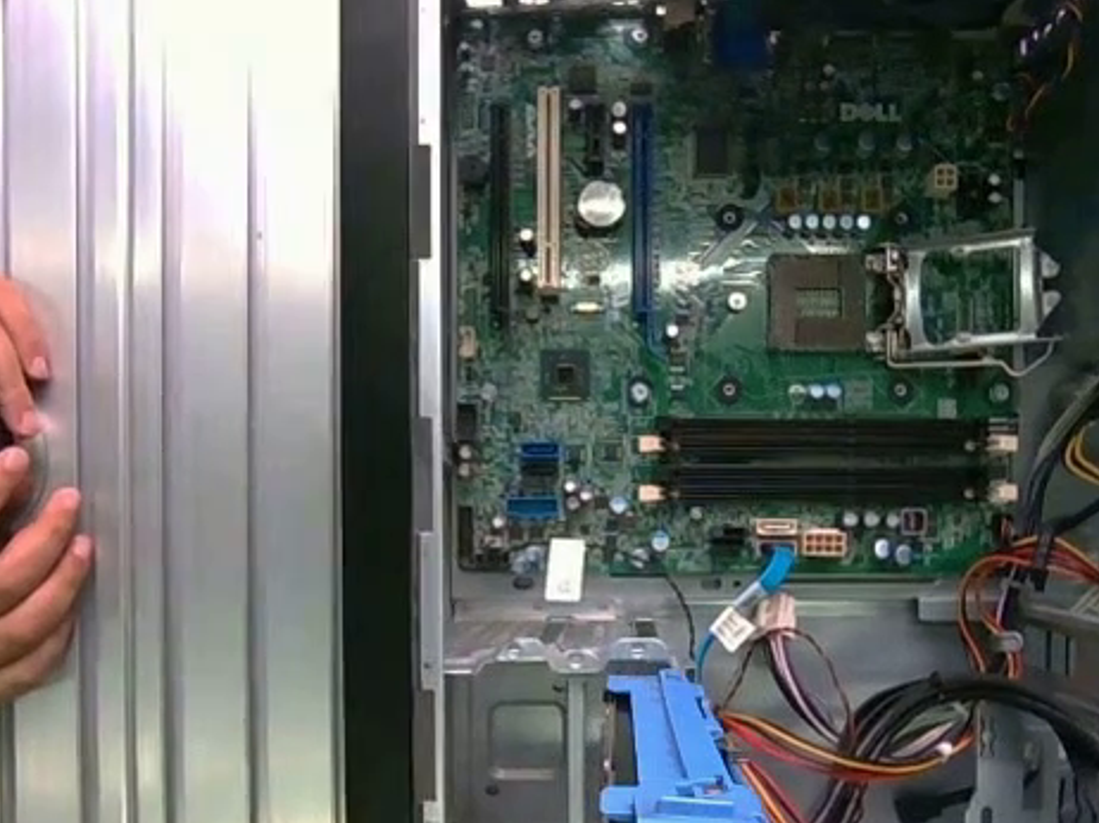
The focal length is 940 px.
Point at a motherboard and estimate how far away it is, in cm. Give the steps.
Position in the image: (691, 200)
Endpoints: (729, 570), (735, 33)
Apparent size = √((735 - 729)² + (570 - 33)²) = 537 px
Real size ≈ 23.2 cm
Distance = focal length · real size / apparent size = 940 · 23.2 / 537 = 40.6 cm
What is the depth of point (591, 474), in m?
0.412
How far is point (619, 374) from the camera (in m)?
0.411
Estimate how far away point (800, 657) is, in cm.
42.4
